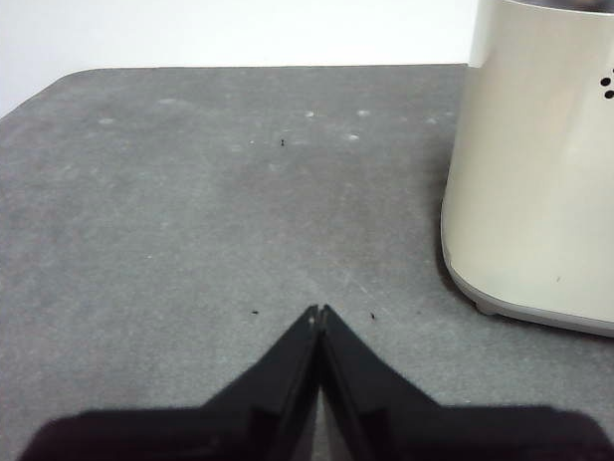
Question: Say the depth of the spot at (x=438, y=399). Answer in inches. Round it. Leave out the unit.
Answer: 9

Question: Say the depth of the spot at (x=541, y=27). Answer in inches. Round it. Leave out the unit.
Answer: 7

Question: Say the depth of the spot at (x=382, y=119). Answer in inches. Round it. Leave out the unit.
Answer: 20

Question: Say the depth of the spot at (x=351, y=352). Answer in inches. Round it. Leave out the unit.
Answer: 4

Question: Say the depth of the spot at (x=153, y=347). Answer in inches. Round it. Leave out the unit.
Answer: 10

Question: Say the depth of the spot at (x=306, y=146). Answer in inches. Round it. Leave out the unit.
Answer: 18

